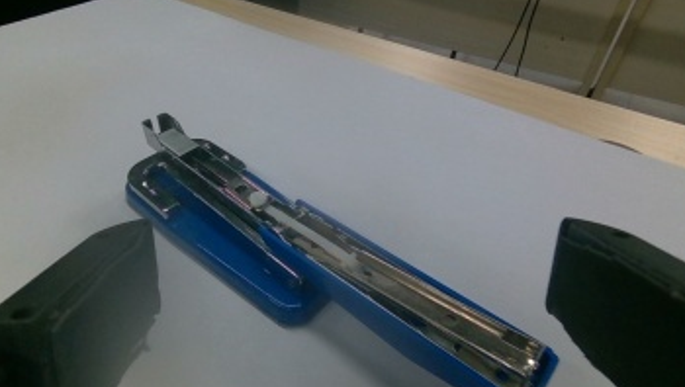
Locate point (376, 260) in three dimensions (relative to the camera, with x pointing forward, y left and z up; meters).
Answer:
(0.160, -0.013, -0.025)

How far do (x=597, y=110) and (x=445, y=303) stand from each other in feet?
0.982

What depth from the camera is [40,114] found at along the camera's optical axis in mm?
294

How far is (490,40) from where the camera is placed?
1357 mm

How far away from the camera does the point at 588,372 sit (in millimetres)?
165

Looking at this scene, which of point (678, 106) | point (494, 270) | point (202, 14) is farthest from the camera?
point (678, 106)

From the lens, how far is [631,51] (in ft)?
3.953

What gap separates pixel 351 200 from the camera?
23.6cm

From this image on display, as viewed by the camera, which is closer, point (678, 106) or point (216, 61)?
point (216, 61)

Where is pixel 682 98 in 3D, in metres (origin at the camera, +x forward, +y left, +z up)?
(1.204, -0.906, 0.253)

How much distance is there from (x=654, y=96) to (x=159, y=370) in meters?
1.459

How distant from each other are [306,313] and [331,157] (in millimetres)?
117

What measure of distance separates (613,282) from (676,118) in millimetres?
1455

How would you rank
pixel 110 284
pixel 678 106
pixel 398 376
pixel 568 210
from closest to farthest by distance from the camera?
pixel 110 284 < pixel 398 376 < pixel 568 210 < pixel 678 106

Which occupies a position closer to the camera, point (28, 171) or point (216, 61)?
point (28, 171)

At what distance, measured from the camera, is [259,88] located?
331 mm

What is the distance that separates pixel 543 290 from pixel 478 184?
7.4 cm

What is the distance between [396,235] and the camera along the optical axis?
0.710ft

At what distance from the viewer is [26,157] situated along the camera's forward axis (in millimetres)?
256

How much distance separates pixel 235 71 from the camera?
13.81 inches

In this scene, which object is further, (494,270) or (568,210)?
(568,210)

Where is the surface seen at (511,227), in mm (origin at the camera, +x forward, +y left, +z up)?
(223, -86, -18)

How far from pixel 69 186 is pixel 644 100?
144.4 centimetres
